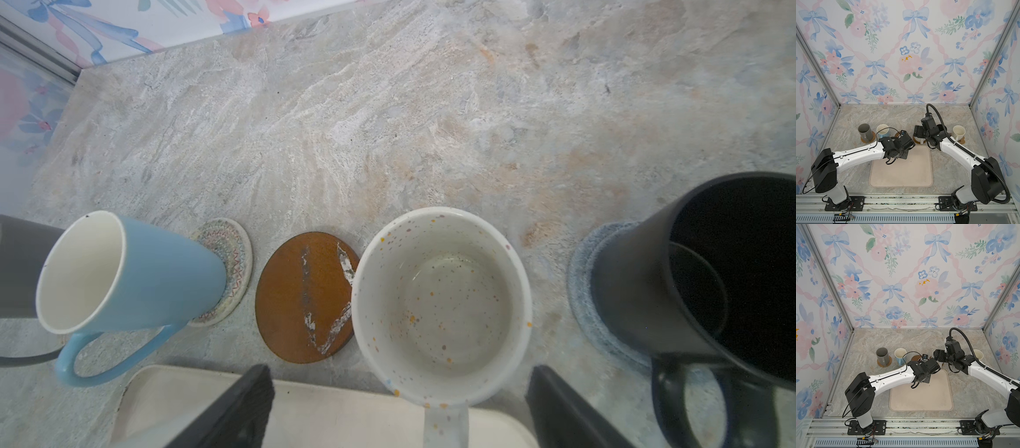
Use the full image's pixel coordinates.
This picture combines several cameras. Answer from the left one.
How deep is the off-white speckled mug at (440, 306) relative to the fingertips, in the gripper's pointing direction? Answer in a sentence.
For the fingertips to be even with the off-white speckled mug at (440, 306), the arm must advance 11.2 centimetres.
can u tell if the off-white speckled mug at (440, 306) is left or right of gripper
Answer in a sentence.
With the gripper as reference, the off-white speckled mug at (440, 306) sits to the right.
